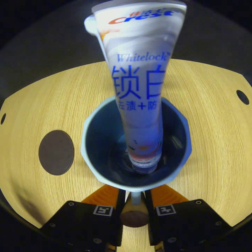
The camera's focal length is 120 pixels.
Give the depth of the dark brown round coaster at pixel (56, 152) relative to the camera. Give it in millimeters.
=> 192 mm.
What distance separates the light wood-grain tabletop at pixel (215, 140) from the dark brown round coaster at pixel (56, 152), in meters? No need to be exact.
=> 0.32 m.
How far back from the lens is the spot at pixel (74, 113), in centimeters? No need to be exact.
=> 22 cm.
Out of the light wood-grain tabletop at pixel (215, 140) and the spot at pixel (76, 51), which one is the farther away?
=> The spot at pixel (76, 51).
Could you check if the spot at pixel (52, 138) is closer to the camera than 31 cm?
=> Yes.
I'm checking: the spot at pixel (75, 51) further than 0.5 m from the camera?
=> No.
